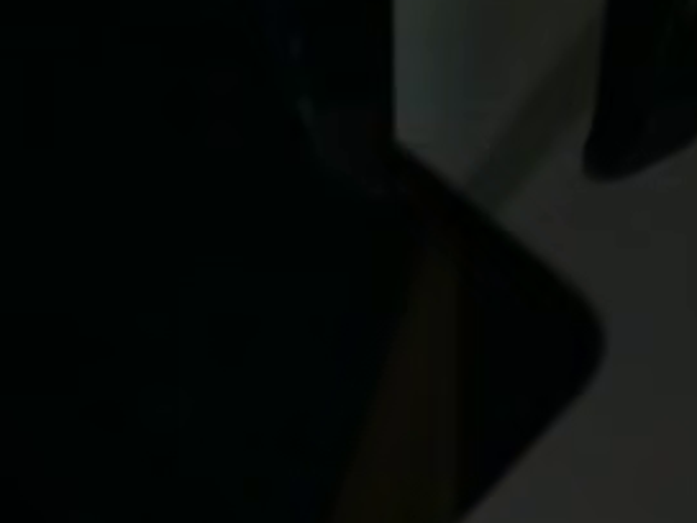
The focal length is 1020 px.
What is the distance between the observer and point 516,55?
2.297 feet

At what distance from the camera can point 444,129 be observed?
2.367ft

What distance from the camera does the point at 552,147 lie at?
704mm

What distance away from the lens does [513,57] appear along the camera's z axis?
701 millimetres

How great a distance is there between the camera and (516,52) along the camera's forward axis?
70.0 cm
